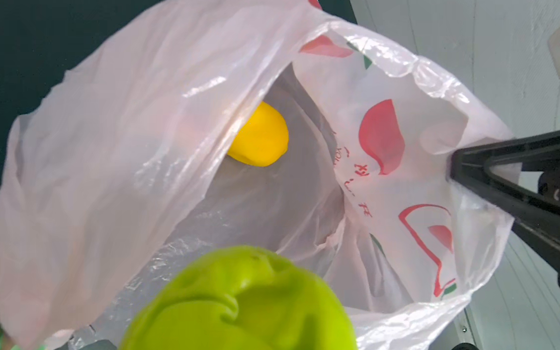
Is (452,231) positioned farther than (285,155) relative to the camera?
No

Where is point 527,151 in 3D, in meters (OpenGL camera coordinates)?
(0.146, 0.011, -0.223)

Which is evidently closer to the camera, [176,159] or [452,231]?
[176,159]

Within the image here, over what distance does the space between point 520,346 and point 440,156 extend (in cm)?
50.7

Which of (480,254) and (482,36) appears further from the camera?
(482,36)

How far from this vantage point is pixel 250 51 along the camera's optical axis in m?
0.166

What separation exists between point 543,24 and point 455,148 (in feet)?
1.051

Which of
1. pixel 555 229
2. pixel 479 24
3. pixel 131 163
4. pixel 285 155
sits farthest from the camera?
pixel 479 24

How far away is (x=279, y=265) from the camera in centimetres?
9.8

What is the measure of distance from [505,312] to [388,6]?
19.32 inches

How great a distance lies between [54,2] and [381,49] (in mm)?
277

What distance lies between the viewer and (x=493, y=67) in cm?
49.5

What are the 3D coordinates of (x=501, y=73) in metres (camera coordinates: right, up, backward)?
(0.284, 0.119, -0.491)

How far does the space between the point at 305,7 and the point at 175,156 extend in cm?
9.0

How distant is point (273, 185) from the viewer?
1.272 ft

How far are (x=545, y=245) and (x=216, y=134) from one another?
218 mm

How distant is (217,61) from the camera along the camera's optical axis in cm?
15.0

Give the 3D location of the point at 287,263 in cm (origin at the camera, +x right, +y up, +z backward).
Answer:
(0.2, -2.5, -9.9)

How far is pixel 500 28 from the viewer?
479 millimetres

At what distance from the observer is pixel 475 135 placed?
238 mm

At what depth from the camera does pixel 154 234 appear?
0.410 feet

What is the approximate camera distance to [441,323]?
0.664 feet

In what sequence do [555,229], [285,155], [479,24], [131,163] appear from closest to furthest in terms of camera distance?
[131,163] → [555,229] → [285,155] → [479,24]
